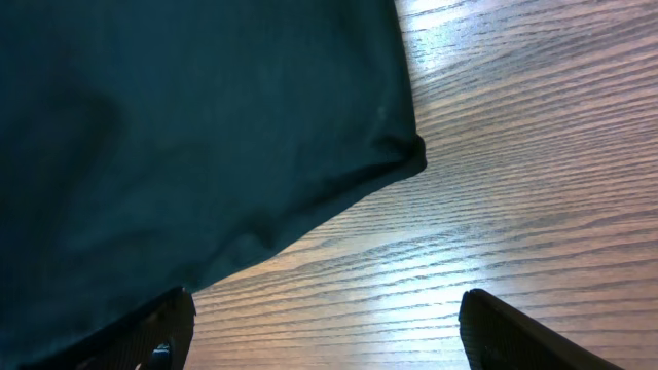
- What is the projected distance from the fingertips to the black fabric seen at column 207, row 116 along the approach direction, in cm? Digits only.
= 14.1
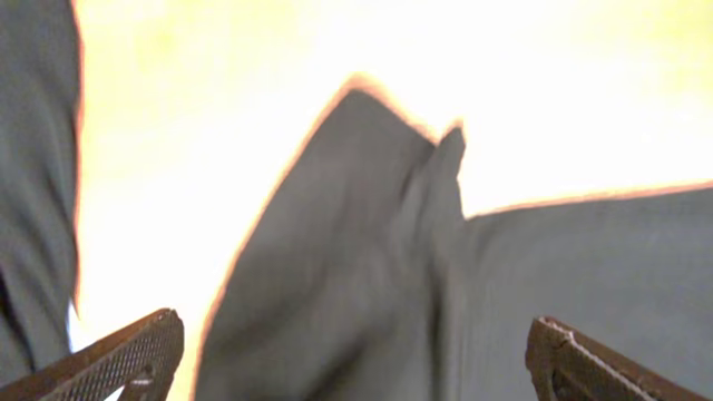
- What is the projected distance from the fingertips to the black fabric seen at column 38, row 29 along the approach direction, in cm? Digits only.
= 28.5
